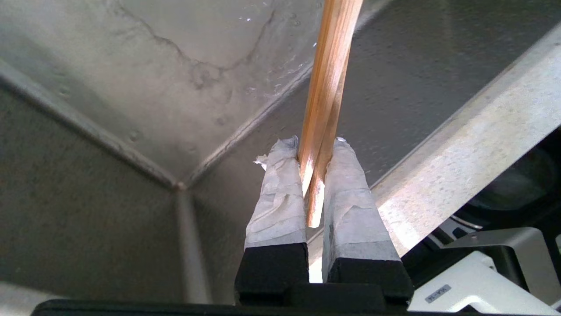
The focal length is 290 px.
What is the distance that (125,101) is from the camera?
32.7cm

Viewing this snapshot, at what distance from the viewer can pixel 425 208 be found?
0.248 metres

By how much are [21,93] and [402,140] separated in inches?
14.52

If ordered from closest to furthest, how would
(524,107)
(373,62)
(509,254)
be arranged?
1. (524,107)
2. (373,62)
3. (509,254)

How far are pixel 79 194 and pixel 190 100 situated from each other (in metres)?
0.164

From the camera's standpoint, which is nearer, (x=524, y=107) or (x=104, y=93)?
(x=524, y=107)

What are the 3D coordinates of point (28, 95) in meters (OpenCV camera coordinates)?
(-0.259, -0.069, 0.283)

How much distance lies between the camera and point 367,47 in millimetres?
320

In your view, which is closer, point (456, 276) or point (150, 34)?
point (150, 34)

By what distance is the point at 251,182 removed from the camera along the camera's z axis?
13.17 inches

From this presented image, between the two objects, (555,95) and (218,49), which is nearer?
(555,95)

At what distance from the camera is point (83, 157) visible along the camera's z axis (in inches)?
11.57

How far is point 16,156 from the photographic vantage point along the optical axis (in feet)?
0.742

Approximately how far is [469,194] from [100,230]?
34.0cm

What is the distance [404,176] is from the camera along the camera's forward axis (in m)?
0.221

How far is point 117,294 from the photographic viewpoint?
8.51 inches

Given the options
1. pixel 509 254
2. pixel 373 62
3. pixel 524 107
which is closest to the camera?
pixel 524 107

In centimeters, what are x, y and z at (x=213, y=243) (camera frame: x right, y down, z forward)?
(-7.5, 8.8, 30.9)

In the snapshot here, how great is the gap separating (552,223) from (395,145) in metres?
0.383

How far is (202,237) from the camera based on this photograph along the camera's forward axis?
323 mm

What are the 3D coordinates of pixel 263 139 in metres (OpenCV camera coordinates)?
(-0.024, -0.029, 0.364)

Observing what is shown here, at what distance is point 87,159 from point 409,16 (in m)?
0.382

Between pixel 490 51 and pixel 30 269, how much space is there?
37.6cm
